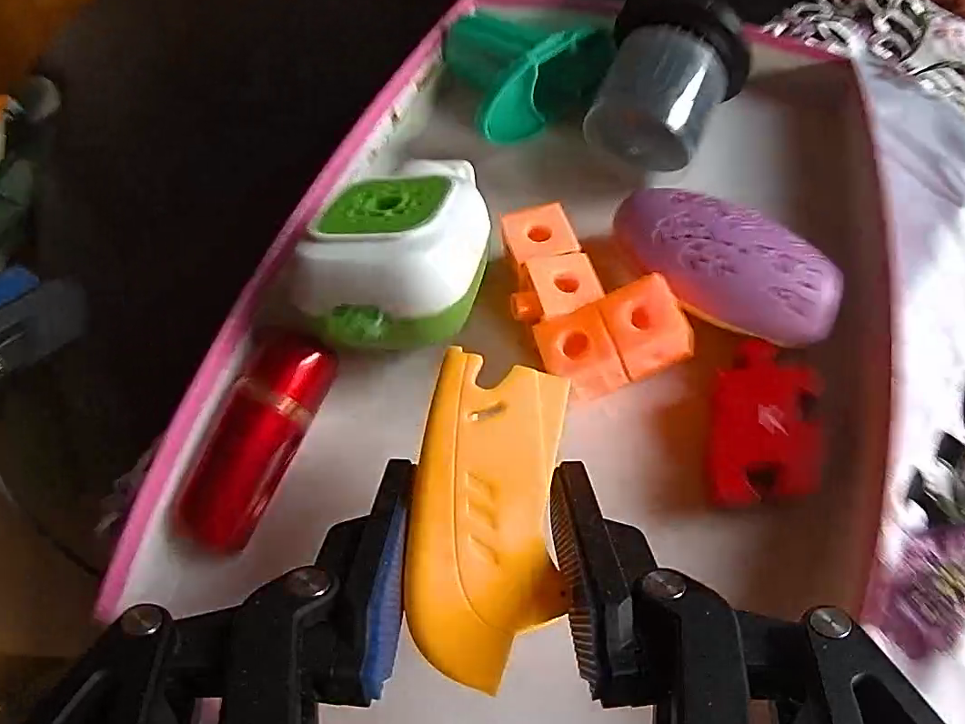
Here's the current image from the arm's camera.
A grasp on the green-and-white box at x=395, y=258 requires a jaw opening of about 5.2 centimeters.
From the lens, the red bottle at x=259, y=438 is about 14.8 centimeters away.
Comparing how far the green-and-white box at x=395, y=258 and the grey cup at x=658, y=94 are from the camera, the nearer is the green-and-white box.
